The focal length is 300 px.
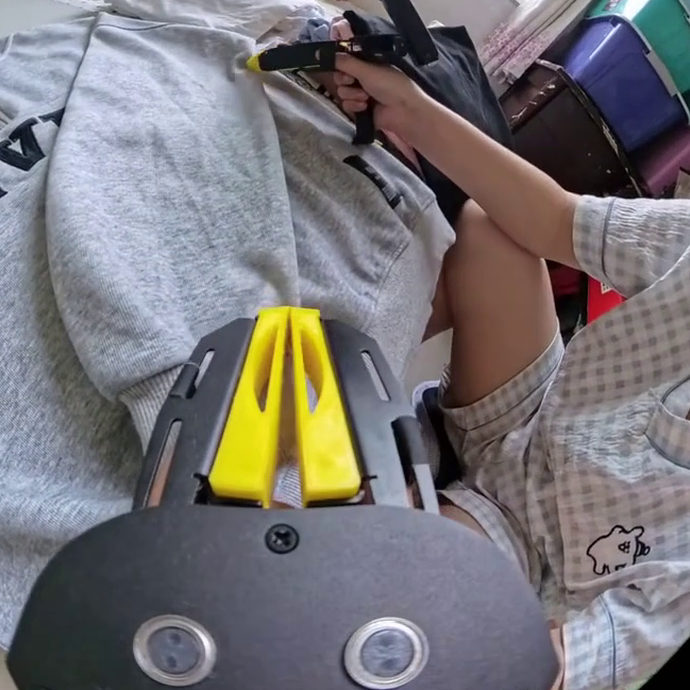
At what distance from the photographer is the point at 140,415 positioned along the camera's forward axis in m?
0.17

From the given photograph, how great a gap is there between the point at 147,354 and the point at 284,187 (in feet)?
0.73

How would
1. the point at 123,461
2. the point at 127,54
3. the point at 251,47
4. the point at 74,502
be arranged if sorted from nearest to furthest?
the point at 74,502
the point at 123,461
the point at 127,54
the point at 251,47

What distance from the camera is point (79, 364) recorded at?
6.14 inches

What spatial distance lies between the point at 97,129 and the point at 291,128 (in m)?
0.25

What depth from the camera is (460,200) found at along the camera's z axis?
0.49m

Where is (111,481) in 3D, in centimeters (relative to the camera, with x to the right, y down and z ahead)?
(-14.7, 9.7, 14.8)

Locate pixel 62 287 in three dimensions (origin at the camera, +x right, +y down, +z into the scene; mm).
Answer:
(-211, -37, 156)

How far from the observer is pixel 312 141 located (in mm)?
340

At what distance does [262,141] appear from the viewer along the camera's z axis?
29.4cm

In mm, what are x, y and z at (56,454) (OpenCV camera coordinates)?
(-185, 83, 132)

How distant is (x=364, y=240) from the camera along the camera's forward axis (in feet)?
1.06

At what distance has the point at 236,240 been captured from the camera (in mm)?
242

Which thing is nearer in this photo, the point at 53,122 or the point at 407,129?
the point at 53,122

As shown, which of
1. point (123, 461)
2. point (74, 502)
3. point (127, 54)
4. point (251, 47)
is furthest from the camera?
point (251, 47)

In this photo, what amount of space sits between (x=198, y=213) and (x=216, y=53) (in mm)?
349

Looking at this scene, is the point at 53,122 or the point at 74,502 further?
the point at 53,122

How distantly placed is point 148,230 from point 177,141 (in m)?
0.12

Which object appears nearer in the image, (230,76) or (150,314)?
(150,314)

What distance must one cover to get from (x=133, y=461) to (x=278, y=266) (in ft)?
0.64

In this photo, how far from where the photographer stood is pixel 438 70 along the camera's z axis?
16.74 inches

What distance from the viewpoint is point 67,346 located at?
0.503ft

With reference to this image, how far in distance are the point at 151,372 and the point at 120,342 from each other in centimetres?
3.2
